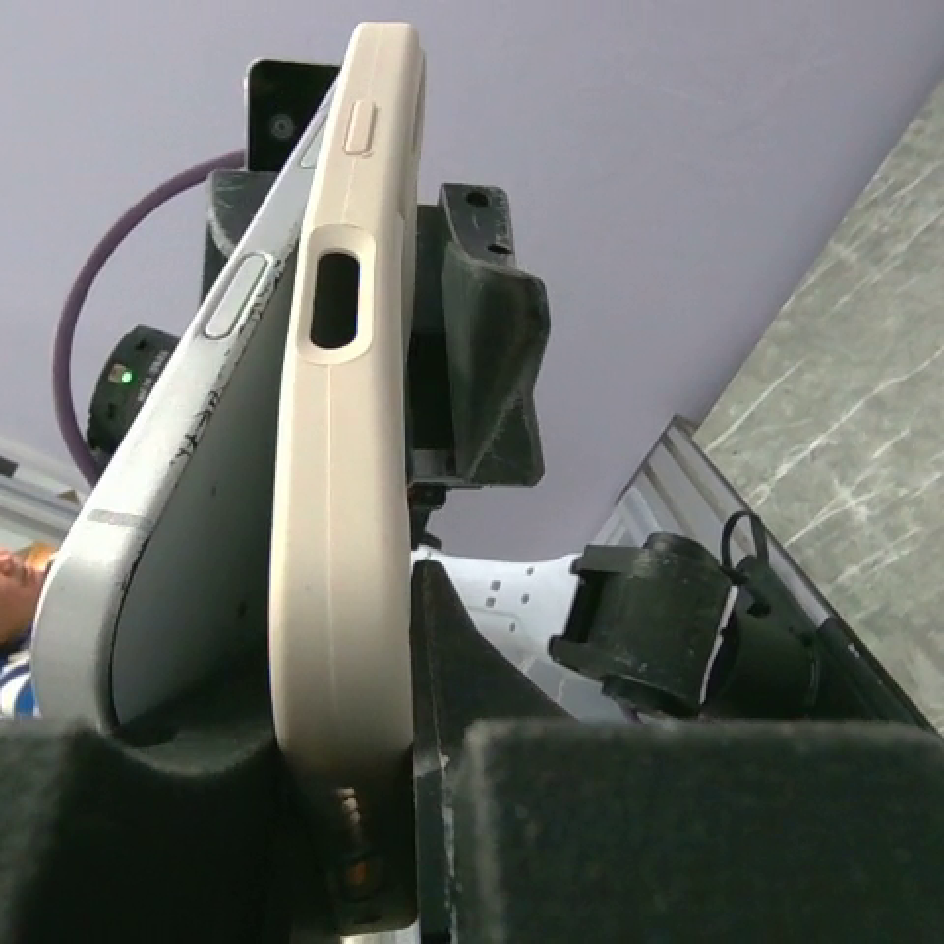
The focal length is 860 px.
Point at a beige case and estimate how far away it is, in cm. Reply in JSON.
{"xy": [339, 490], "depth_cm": 8.4}
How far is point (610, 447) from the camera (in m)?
0.742
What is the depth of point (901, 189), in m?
0.584
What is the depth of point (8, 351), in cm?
70.9
